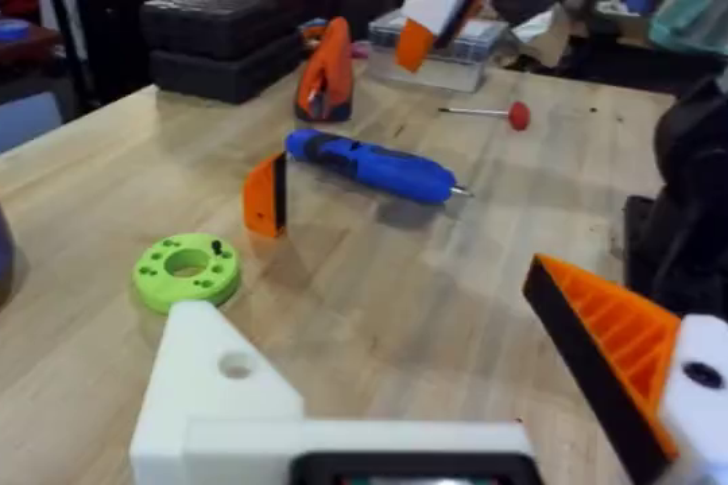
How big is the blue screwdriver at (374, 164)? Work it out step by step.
Actual size ~ 22.0 cm
Opposite edges: (288, 138), (471, 195)
Apparent size = sqrt((471 - 288)**2 + (195 - 138)**2) = 192 px
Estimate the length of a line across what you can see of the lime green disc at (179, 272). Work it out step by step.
Actual size ~ 8.5 cm
Opposite edges: (134, 280), (238, 262)
Apparent size = sqrt((238 - 134)**2 + (280 - 262)**2) = 106 px
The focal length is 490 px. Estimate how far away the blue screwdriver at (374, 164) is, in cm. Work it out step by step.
Distance = focal length * actual size / apparent size = 490 * 22.0 / 192 = 56.1 cm
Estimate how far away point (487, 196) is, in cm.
54.6
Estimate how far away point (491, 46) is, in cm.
74.9
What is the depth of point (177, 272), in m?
0.435
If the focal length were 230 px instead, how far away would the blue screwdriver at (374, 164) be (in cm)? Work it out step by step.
Distance = focal length * actual size / apparent size = 230 * 22.0 / 192 = 26.4 cm
